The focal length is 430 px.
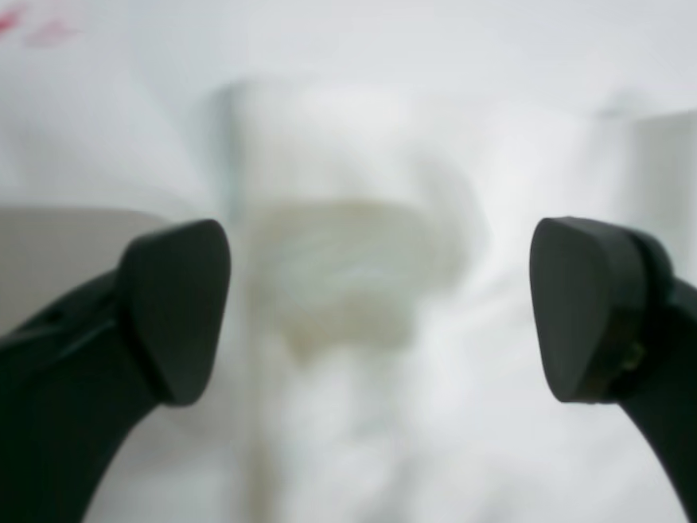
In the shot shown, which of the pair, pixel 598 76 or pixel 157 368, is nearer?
pixel 157 368

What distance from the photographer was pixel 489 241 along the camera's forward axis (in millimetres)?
145

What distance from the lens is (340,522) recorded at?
0.143m

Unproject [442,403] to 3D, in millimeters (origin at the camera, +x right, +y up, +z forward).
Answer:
(33, -49, 145)

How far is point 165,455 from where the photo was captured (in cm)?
14.3

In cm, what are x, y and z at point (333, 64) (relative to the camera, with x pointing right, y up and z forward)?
(-0.4, 6.5, 14.4)

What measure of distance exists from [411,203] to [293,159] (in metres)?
0.042

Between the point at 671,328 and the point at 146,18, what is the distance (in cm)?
16.1

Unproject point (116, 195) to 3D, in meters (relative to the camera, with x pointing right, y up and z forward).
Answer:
(-0.070, 0.020, 0.140)

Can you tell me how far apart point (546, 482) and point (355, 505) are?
0.220ft

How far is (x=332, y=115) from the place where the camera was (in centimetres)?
14.5

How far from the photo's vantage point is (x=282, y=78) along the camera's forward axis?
0.144 meters

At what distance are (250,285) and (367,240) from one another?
4.2cm

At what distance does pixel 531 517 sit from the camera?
0.468ft

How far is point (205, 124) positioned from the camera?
0.142m

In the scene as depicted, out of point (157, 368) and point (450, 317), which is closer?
point (157, 368)

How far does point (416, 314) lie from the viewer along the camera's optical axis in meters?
0.145

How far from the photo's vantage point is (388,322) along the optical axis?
145 mm

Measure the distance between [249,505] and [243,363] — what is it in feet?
0.154

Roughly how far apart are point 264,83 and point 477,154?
0.242 feet

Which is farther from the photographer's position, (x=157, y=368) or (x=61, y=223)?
(x=61, y=223)
